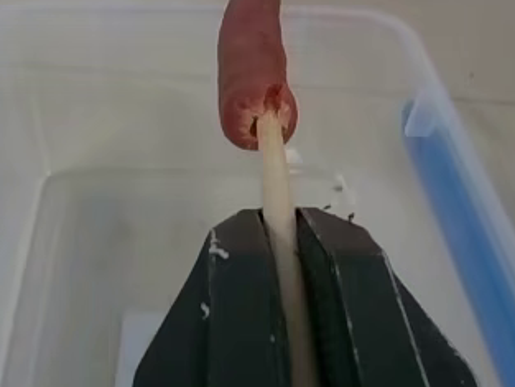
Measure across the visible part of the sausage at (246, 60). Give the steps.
Actual size ≈ 1.4 cm
Opposite edges: (218, 65), (284, 55)
Size in the image = √((284 - 218)² + (65 - 55)²) = 67 px
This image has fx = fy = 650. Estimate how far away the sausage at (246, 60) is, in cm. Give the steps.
Depth = focal length · actual size / size in the image = 650 · 1.4 / 67 = 13.6 cm
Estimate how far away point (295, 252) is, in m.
0.09
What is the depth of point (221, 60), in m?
0.14
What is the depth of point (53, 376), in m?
0.19
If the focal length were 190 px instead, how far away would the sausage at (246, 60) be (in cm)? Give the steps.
Depth = focal length · actual size / size in the image = 190 · 1.4 / 67 = 4.0 cm
